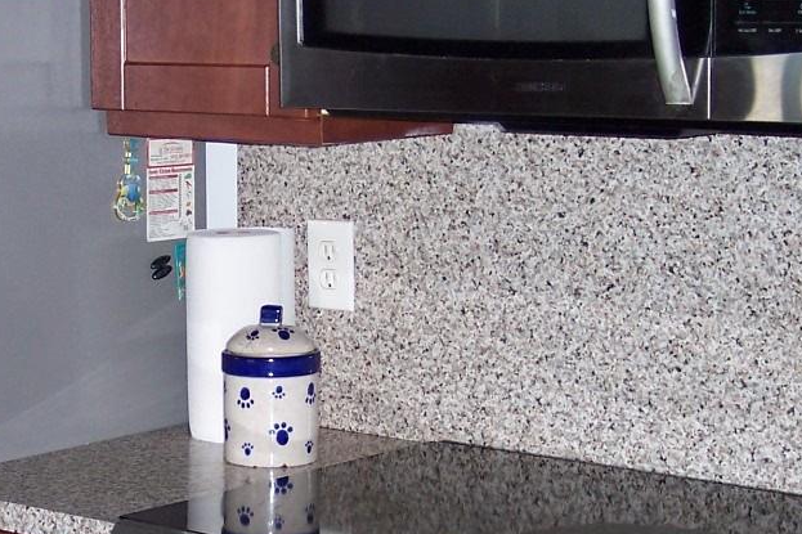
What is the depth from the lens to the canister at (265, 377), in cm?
278.7
